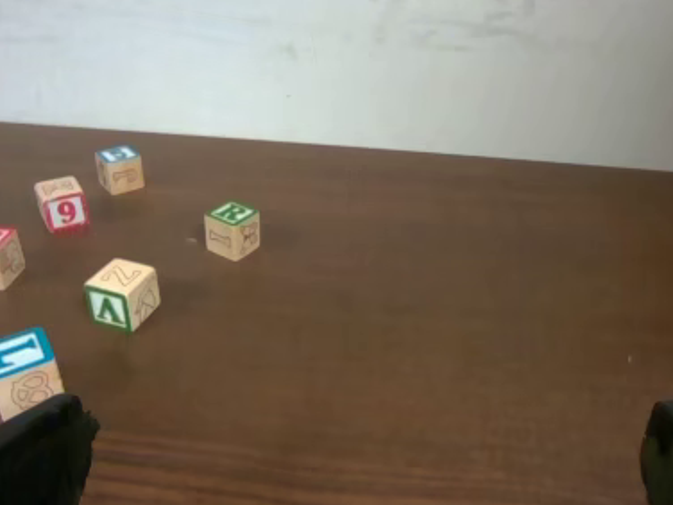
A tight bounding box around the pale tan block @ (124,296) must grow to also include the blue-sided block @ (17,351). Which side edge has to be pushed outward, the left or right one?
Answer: left
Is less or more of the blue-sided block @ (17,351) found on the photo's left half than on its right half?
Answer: more
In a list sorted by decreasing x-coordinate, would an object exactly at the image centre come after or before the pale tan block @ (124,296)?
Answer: before
